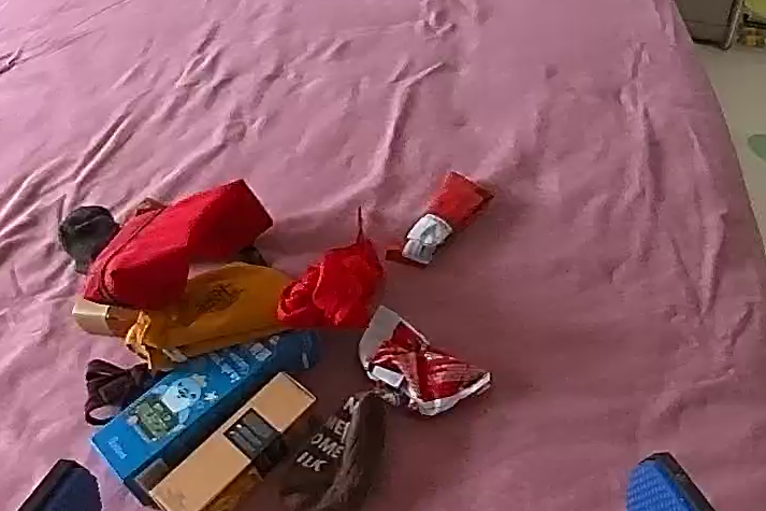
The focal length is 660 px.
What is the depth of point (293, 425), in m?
0.428
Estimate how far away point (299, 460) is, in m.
0.433
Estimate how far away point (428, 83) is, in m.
0.697
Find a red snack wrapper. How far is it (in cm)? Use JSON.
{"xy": [460, 198], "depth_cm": 55.7}
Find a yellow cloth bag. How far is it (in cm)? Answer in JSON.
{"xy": [227, 304], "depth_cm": 45.6}
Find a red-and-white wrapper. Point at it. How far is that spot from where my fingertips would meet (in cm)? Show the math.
Where the fingertips would meet: at (369, 459), depth ≈ 12.9 cm
Red-and-white wrapper: at (400, 358), depth ≈ 45.8 cm
Ahead = object depth − fingertip depth = 45.8 − 12.9 = 32.9 cm
Right of the fingertips ≈ 2.4 cm
Down from the fingertips ≈ 2.0 cm
Total distance = √(ahead² + right² + down²) = √(32.9² + 2.4² + 2.0²) = 33.0 cm
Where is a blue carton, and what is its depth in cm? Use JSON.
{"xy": [191, 397], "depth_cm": 43.2}
